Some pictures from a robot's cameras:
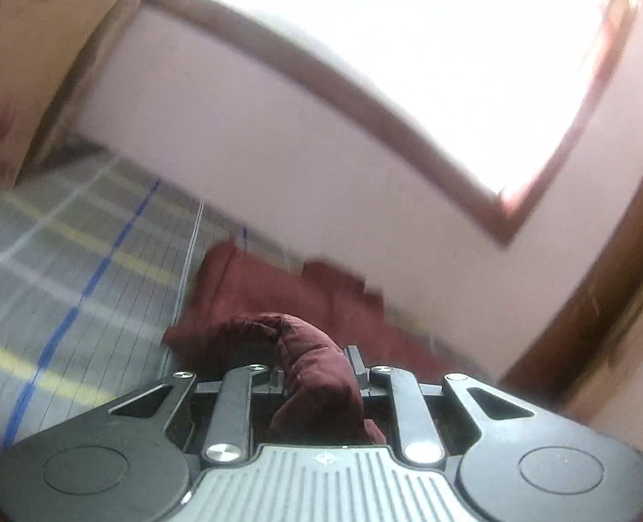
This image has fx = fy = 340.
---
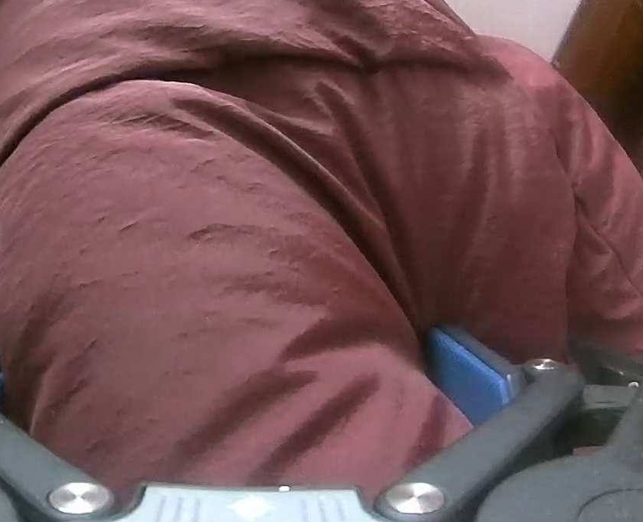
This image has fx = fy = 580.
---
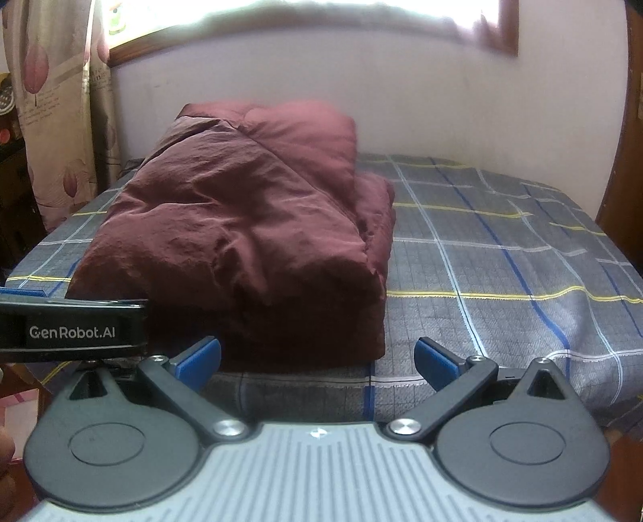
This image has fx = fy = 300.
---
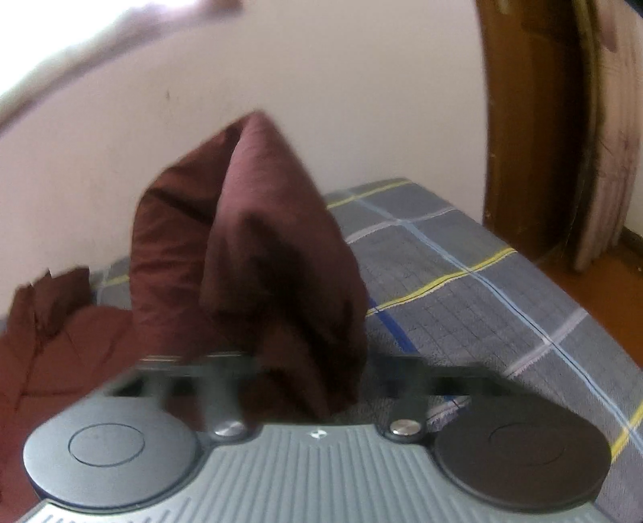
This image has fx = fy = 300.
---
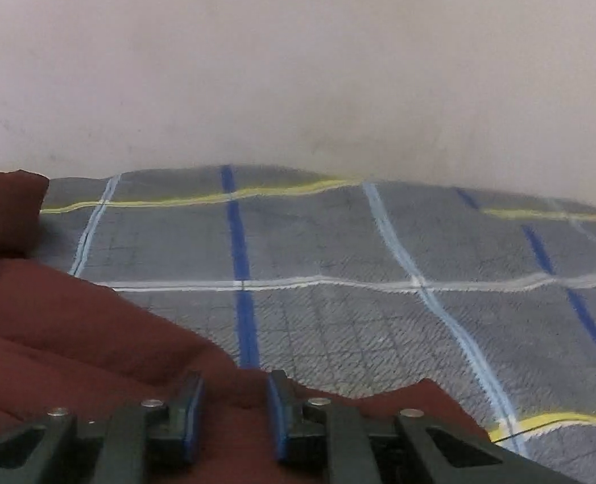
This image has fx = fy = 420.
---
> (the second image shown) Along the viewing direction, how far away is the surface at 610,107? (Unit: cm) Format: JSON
{"estimate_cm": 117.7}
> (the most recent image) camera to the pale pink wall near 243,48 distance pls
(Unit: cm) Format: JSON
{"estimate_cm": 36.9}
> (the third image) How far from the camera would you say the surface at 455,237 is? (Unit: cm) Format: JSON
{"estimate_cm": 39.4}
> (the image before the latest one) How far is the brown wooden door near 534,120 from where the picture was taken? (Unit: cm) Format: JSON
{"estimate_cm": 51.8}
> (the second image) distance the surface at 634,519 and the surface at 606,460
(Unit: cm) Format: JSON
{"estimate_cm": 1.3}
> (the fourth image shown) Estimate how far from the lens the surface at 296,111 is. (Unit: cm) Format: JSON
{"estimate_cm": 38.7}
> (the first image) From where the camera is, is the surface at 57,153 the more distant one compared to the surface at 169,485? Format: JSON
{"estimate": true}
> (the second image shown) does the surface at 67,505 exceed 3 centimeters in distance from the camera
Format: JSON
{"estimate": true}
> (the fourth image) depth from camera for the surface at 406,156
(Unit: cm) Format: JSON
{"estimate_cm": 47.7}
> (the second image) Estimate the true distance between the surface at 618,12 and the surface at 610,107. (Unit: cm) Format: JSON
{"estimate_cm": 26.3}
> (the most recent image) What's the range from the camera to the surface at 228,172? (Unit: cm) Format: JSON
{"estimate_cm": 37.6}
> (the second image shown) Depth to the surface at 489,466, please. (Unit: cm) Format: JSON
{"estimate_cm": 7.3}
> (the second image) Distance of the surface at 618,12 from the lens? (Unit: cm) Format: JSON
{"estimate_cm": 96.4}
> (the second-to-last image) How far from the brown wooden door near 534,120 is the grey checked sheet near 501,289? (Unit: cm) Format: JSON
{"estimate_cm": 61.8}
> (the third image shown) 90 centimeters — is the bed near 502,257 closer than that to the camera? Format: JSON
{"estimate": true}
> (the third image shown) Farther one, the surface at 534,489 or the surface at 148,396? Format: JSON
{"estimate": "surface at 148,396"}
